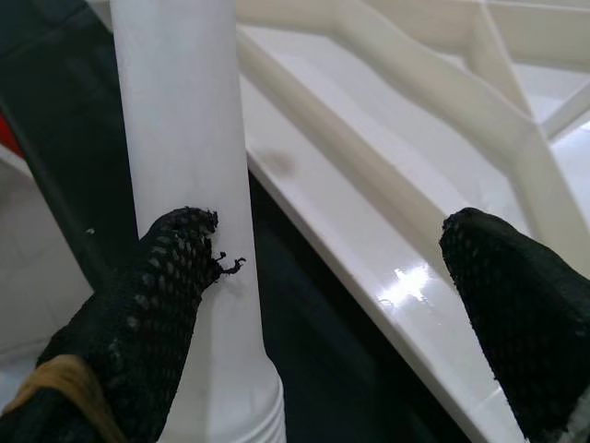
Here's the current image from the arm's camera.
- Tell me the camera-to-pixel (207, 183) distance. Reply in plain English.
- I'd say 10.7 cm.
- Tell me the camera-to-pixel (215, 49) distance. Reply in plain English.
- I'd say 10.7 cm.
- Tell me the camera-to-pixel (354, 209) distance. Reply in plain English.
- I'd say 18.4 cm.
